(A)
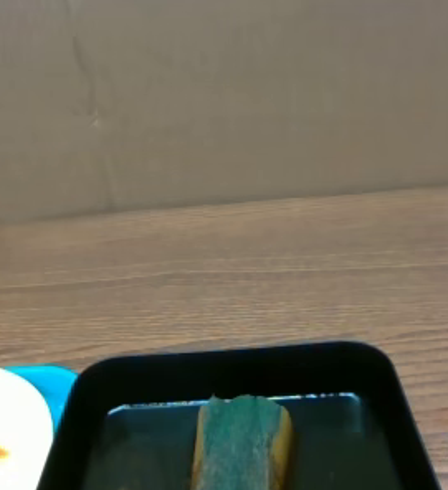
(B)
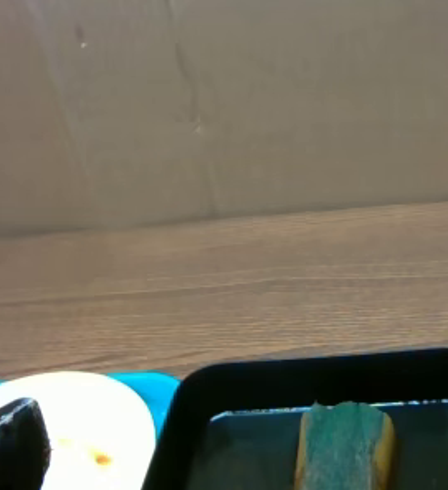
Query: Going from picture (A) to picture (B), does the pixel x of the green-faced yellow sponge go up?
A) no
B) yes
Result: B) yes
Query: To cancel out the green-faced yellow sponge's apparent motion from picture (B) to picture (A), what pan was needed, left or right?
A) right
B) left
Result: B) left
